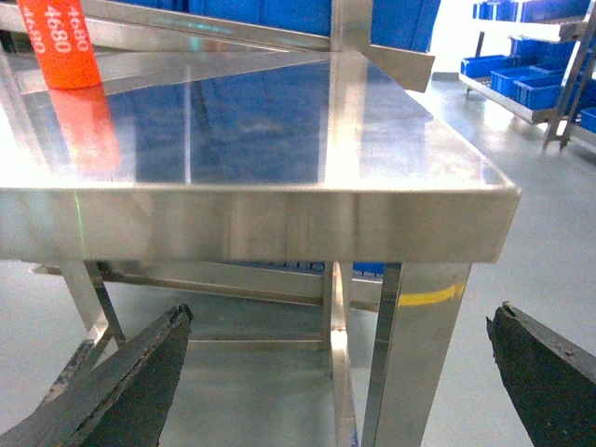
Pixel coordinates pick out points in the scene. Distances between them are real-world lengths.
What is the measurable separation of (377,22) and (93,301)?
86.2 centimetres

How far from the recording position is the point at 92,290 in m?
0.863

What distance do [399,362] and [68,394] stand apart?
20.5cm

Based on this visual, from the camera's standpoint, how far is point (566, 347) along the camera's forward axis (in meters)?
0.079

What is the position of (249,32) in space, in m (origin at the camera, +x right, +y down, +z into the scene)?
(-0.101, -0.362, 0.672)

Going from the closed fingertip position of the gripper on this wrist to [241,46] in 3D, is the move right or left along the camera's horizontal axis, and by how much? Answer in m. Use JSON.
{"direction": "left", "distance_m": 0.120}

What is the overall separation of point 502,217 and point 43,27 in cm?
39.5

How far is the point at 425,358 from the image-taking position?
0.776 feet

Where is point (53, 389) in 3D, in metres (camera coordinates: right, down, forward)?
(-0.522, 0.328, 0.771)

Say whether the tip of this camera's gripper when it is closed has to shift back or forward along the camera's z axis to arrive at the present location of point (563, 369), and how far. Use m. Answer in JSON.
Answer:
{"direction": "back", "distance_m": 0.028}

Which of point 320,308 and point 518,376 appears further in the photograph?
point 320,308

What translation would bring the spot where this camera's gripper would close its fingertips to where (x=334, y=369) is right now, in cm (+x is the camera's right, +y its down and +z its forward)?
(5.7, 28.2, 72.5)

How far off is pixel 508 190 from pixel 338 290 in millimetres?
698

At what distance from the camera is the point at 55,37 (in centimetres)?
33.1

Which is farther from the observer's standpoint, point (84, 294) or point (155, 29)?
point (84, 294)

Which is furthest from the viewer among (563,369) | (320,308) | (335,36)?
(320,308)

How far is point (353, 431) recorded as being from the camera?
703 millimetres

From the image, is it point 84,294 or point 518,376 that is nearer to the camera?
point 518,376

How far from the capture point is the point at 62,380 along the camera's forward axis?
2.590 feet

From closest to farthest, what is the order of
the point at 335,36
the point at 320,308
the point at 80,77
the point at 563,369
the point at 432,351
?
the point at 563,369 < the point at 432,351 < the point at 80,77 < the point at 335,36 < the point at 320,308

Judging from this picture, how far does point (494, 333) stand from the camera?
3.87 inches

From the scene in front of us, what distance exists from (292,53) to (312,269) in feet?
1.808

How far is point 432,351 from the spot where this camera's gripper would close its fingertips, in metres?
0.159

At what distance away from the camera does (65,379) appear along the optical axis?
791 millimetres

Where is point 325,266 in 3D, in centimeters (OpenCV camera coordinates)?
(4.9, 8.3, 88.8)

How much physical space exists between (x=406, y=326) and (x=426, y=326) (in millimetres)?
12

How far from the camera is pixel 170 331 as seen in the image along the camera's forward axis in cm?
9.1
